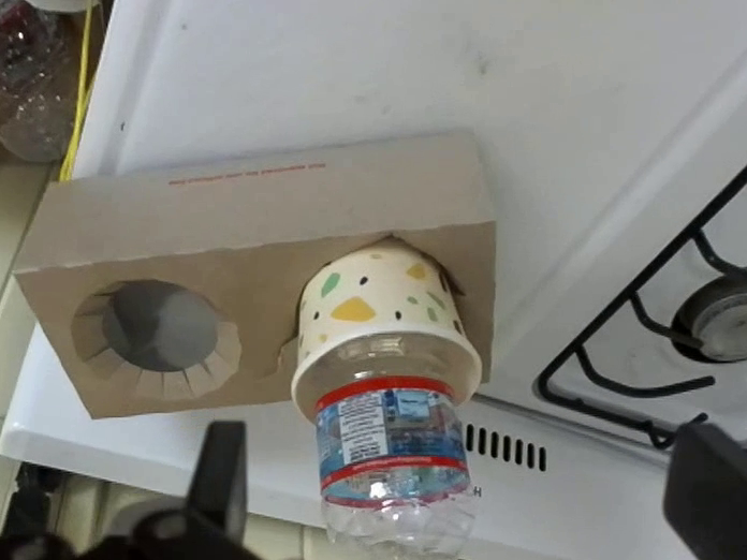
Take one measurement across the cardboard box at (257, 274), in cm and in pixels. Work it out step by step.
Physical size: about 12.4 cm
Edges: (245, 160), (271, 401)
Apparent size = sqrt((271 - 245)^2 + (401 - 160)^2) = 242 px
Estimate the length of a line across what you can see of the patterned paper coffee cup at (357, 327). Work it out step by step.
Physical size: about 6.9 cm
Edges: (300, 333), (459, 317)
Apparent size = sqrt((459 - 300)^2 + (333 - 317)^2) = 160 px
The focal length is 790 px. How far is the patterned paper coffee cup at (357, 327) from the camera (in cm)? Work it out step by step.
Depth = focal length * physical size / apparent size = 790 * 6.9 / 160 = 34.1 cm
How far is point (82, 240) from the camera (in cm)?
36.0
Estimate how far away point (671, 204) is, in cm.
43.8
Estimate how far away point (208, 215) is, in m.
0.36
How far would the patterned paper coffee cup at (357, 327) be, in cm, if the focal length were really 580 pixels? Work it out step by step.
Depth = focal length * physical size / apparent size = 580 * 6.9 / 160 = 25.0 cm
